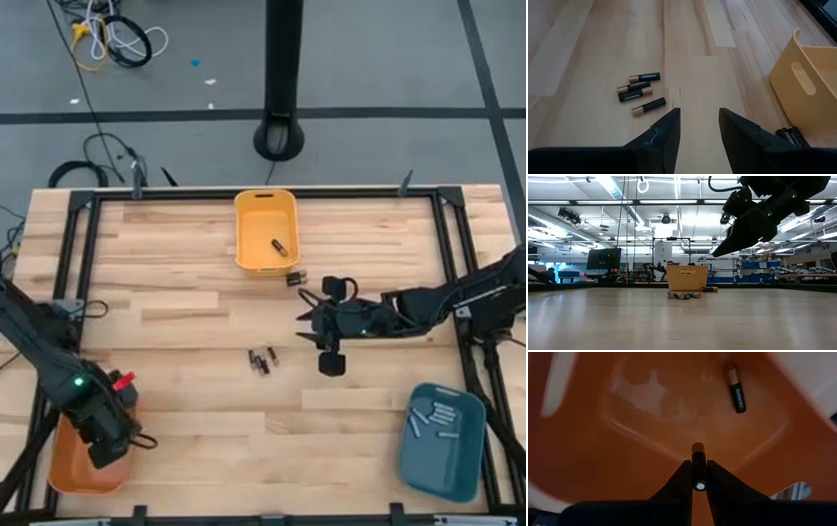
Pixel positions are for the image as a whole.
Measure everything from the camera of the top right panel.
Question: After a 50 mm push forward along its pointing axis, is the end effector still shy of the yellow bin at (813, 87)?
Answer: yes

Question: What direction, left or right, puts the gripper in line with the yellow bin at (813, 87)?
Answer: Hmm, right.

